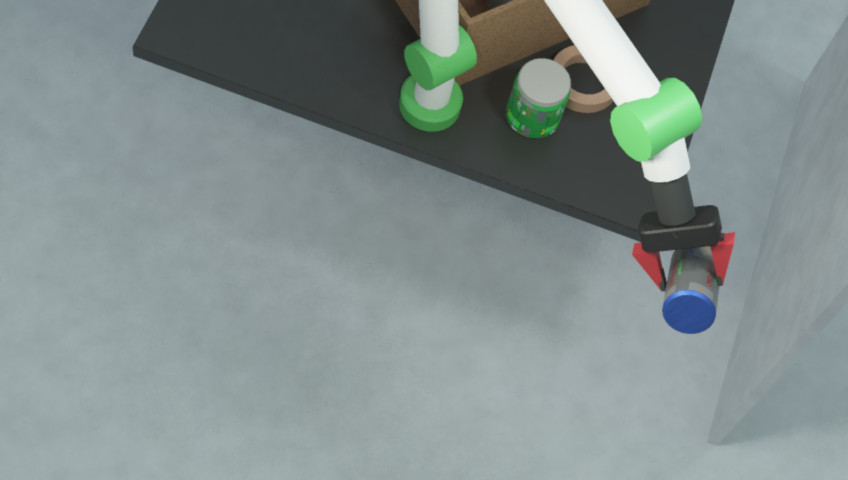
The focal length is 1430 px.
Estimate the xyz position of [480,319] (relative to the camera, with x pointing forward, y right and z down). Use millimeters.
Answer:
(2773, 109, 154)

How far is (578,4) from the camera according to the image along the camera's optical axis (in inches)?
67.01

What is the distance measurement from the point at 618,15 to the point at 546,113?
293mm

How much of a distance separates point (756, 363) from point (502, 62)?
0.723 metres

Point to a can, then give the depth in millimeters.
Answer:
(691, 291), 1757 millimeters

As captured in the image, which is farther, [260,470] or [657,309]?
[657,309]

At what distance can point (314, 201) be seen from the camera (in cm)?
284.8

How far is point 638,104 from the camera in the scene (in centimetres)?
167.8

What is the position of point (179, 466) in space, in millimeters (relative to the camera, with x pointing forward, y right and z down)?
(2573, -440, 407)

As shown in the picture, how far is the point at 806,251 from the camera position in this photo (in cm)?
244.8

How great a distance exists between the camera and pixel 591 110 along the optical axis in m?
2.259

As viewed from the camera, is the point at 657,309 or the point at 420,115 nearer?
the point at 420,115

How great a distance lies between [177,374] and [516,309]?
66.2 centimetres

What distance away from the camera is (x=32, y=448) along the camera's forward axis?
2.558 metres

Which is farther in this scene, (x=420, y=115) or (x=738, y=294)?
(x=738, y=294)

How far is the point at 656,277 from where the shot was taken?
1815 mm

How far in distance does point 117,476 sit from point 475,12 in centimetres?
103.7

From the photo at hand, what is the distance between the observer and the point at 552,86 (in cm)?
215.2
